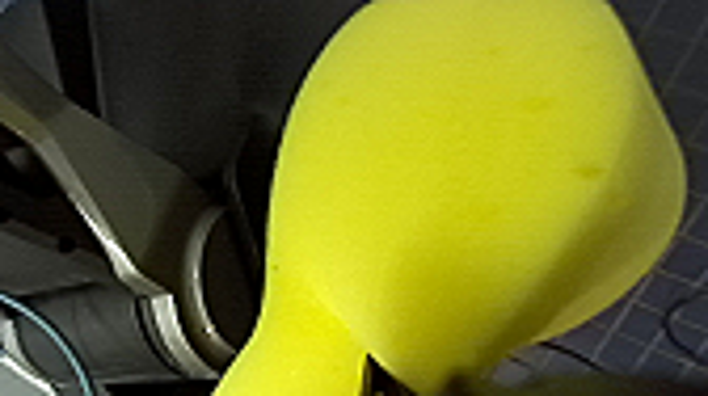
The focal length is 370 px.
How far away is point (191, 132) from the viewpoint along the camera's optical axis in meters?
0.34

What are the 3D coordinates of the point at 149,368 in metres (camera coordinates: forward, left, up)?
(0.229, 0.121, -0.105)

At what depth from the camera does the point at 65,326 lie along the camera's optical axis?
0.24 m

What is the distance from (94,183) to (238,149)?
0.303 feet

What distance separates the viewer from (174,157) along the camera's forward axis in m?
0.35

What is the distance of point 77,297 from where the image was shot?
0.23m

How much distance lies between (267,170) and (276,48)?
8.9cm

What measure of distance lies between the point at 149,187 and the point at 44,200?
0.05 m

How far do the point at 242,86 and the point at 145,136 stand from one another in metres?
0.14

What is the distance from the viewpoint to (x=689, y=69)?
0.42 metres

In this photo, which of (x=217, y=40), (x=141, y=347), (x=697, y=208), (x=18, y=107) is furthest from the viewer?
(x=697, y=208)

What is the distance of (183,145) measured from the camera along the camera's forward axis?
1.121 feet

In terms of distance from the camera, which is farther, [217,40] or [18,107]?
[217,40]

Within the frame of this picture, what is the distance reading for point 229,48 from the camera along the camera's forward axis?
317mm

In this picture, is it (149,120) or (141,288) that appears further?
(149,120)

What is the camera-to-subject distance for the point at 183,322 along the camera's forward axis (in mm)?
212

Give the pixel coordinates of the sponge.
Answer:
(465, 183)

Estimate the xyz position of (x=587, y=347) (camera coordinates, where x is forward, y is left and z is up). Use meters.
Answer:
(0.540, -0.360, -0.216)
